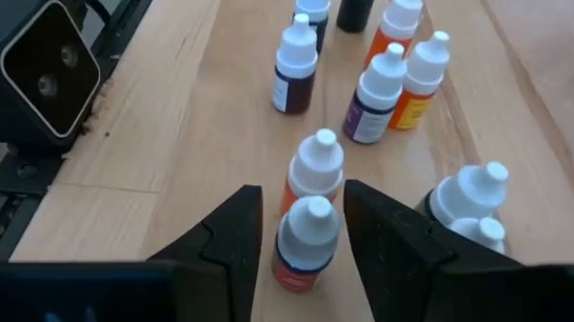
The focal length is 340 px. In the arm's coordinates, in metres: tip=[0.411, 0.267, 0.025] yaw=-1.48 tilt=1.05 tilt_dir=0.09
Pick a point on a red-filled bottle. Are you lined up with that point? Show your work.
Red-filled bottle: pixel (303, 243)
Where the gripper would land if lowered vertically: (304, 191)
Offset right in the picture ≈ -0.002 m
Offset up in the picture ≈ -0.018 m
Picture right, in the arm's axes = (cos(yaw), sin(yaw)) = (cos(-1.48), sin(-1.48)) = (0.091, -0.996)
Picture up, in the arm's axes = (-sin(yaw), cos(yaw)) = (0.996, 0.091)
Move = offset right × picture right + offset up × picture up = -0.002 × (0.091, -0.996) + (-0.018) × (0.996, 0.091) = (-0.018, 0.000) m
Goal = tip + move = (0.411, 0.267) + (-0.018, 0.000) = (0.393, 0.267) m
Distance to move = √((-0.018)² + 0.000²) = 0.018 m
Lined up (within 0.02 m)? 0.018 < 0.02, so yes
